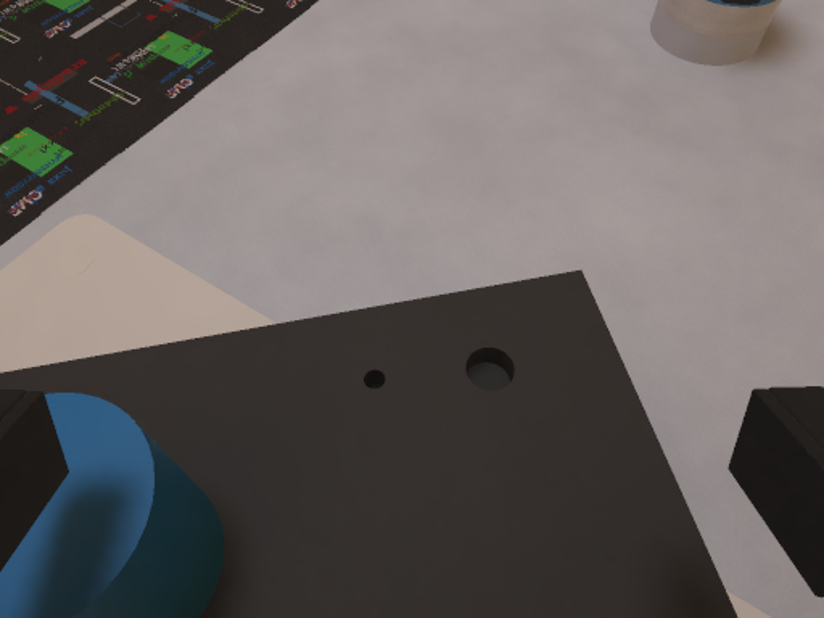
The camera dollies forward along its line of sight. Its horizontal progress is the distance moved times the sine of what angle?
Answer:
~33°
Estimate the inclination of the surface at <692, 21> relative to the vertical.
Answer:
~0°
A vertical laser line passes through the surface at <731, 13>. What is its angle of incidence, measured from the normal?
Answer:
~90°
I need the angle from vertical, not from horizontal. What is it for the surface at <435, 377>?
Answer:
~90°
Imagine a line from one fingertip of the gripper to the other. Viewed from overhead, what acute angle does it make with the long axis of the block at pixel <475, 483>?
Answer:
~11°
